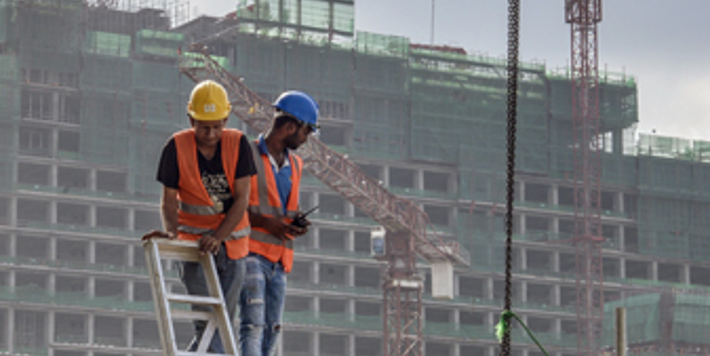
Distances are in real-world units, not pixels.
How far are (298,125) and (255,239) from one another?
873mm

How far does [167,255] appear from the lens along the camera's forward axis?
10.8 metres

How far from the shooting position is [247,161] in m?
11.4

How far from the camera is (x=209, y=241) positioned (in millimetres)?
11023

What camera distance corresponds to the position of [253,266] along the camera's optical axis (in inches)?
457

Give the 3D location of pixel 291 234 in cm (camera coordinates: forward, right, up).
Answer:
(1187, -41, -37)

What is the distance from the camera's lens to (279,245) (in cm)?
1187

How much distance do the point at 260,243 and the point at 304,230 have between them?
0.97ft

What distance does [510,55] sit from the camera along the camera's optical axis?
17.7 metres

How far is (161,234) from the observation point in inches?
435

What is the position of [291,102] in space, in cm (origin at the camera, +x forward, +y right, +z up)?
(1215, -42, 50)

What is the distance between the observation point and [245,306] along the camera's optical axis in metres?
11.6

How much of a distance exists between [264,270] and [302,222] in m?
0.44

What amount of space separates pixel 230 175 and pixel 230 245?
1.43ft

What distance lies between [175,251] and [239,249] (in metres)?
0.60

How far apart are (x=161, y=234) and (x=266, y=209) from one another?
1039 mm

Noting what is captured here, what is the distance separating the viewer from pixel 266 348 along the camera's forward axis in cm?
1189

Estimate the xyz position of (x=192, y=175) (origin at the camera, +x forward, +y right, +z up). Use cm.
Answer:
(1137, -101, 1)
